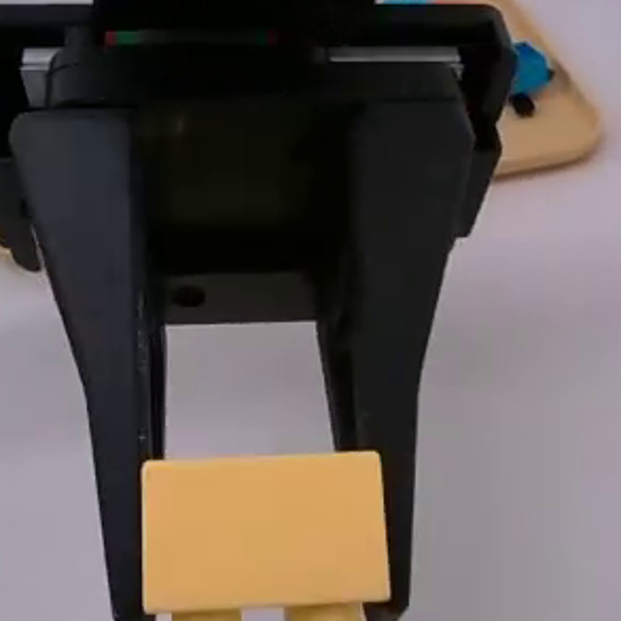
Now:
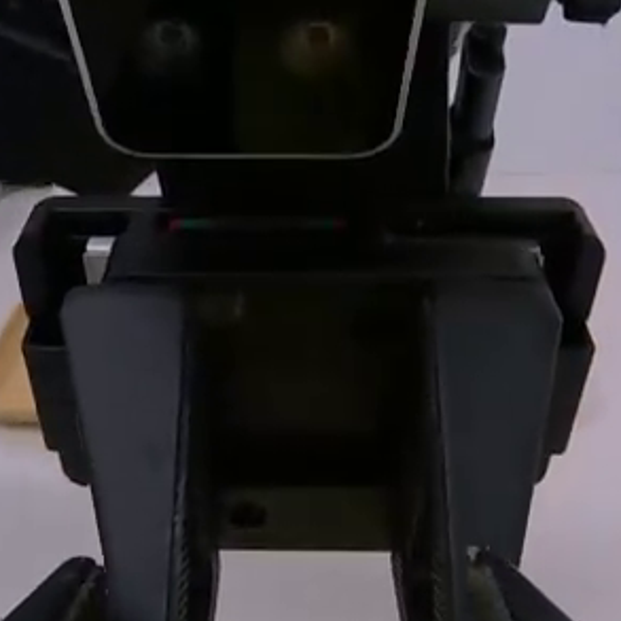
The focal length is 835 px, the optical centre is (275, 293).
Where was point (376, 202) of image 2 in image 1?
moved
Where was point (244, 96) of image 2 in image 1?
moved
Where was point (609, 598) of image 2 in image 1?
out of view
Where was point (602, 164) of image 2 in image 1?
out of view
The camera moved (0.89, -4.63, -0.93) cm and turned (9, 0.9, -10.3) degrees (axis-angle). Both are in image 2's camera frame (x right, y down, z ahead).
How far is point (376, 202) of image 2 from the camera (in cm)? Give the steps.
Match in image 1: it moved, so can't triangulate
Estimated depth: about 14.1 cm
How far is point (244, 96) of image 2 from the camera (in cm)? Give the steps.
Match in image 1: it moved, so can't triangulate
Estimated depth: about 10.4 cm
